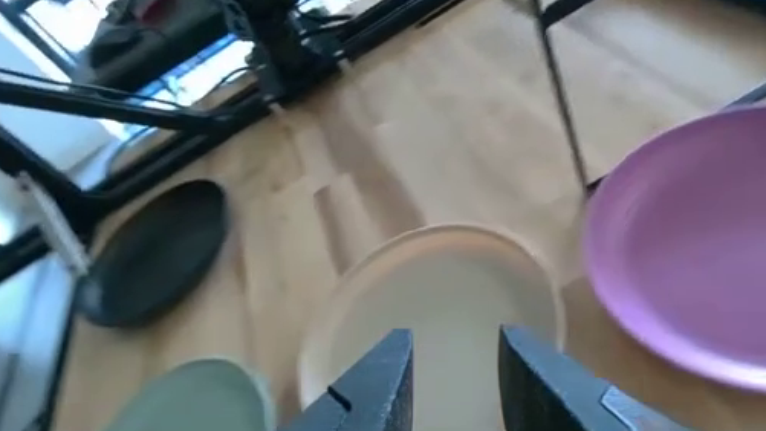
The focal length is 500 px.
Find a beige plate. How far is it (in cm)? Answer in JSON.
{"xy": [451, 283], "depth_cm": 37.0}
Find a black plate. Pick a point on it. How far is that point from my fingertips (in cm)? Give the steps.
Where the fingertips would meet: pixel (456, 347), depth ~ 10.9 cm
Black plate: pixel (152, 263), depth ~ 55.7 cm
Forward = object depth - fingertip depth = 55.7 - 10.9 = 44.8 cm
Right of the fingertips ~ -30.0 cm
Down from the fingertips ~ -1.7 cm
Distance = sqrt(forward**2 + right**2 + down**2) = sqrt(44.8**2 + (-30.0)**2 + (-1.7)**2) = 53.9 cm
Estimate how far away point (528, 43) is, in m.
0.52
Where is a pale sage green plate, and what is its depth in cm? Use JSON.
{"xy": [204, 411], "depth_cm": 39.4}
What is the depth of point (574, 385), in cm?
7.6
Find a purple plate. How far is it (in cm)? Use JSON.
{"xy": [737, 220], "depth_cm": 30.1}
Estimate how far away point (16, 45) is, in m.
2.66
